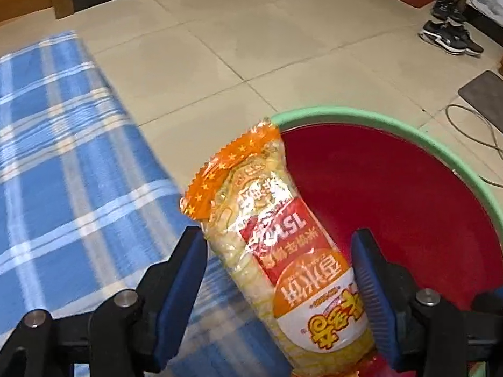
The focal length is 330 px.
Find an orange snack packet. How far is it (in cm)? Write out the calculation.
Position in the image: (271, 243)
Endpoints: (239, 288), (331, 239)
Apparent span = √((331 − 239)² + (288 − 239)²) = 104 px
Real span ≈ 3.6 cm
Depth = focal length × real span ÷ apparent span = 330 × 3.6 ÷ 104 = 11.4 cm
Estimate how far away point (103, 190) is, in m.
0.176
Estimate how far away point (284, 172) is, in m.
0.126
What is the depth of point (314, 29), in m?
1.451
